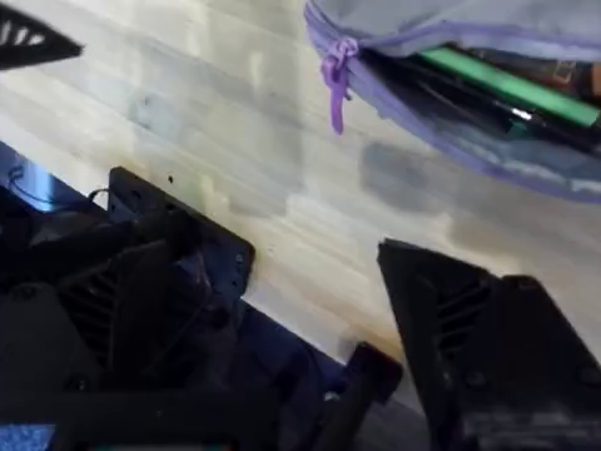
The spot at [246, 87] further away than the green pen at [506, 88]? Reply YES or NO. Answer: YES
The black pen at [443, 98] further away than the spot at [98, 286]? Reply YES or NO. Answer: YES
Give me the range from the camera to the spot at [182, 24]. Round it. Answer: 0.40 m
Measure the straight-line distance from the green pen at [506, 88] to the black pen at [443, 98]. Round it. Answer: 0.03 m
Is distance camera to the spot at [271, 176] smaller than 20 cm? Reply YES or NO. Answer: NO
